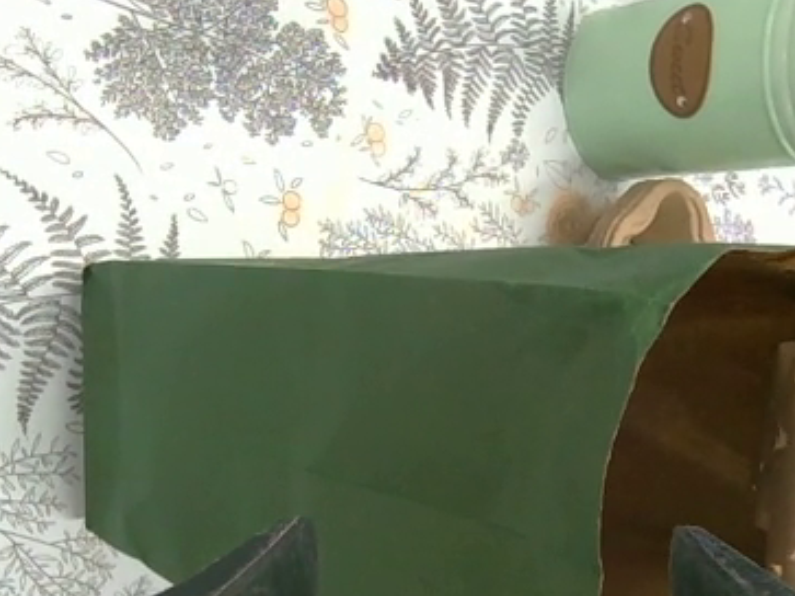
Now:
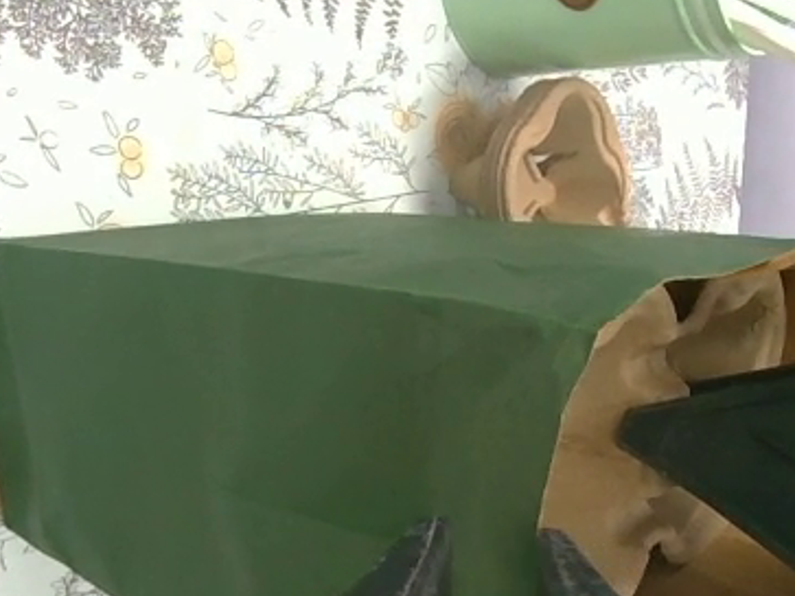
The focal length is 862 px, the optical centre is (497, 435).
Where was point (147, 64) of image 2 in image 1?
[314, 136]
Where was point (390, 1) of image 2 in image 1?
[519, 105]
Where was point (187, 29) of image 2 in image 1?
[349, 111]
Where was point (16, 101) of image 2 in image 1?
[209, 154]
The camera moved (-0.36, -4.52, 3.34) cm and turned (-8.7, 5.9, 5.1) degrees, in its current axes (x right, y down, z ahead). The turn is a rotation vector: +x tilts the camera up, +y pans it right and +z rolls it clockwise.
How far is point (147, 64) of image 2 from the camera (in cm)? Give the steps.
In image 1: (314, 136)
Lens distortion: small
Corrected for the turn = (314, 136) rotated by (8.7, -5.9, -5.1) degrees = (168, -8)
Shift in y = -8 − 64 = -72 px
Pixels from centre = -8 − 435 = -443 px
Depth = (focal length × move down − pixels from centre × move ahead) ÷ shift = (862 × (-4.52) − (-443) × 3.34) ÷ (-72) = (-3896.24 − (-1479.62)) ÷ (-72) = -2416.62 ÷ (-72) = 33.6 cm
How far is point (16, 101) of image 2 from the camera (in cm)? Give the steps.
In image 1: (209, 154)
Lens distortion: small
Corrected for the turn = (209, 154) rotated by (8.7, -5.9, -5.1) degrees = (51, 19)
Shift in y = 19 − 101 = -82 px
Pixels from centre = 19 − 435 = -416 px
Depth = (focal length × move down − pixels from centre × move ahead) ÷ shift = (862 × (-4.52) − (-416) × 3.34) ÷ (-82) = (-3896.24 − (-1389.44)) ÷ (-82) = -2506.8 ÷ (-82) = 30.6 cm
